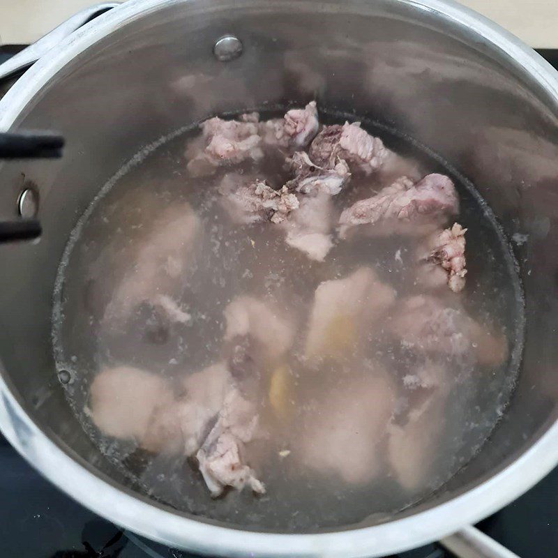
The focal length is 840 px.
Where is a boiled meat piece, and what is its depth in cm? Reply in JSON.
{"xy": [420, 431], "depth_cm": 32.4}
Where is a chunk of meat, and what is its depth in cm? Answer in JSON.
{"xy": [404, 206], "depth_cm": 35.6}
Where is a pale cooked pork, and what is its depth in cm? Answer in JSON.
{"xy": [349, 429], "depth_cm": 32.2}
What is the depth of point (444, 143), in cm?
37.6
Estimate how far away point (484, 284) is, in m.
0.353
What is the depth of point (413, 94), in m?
0.369
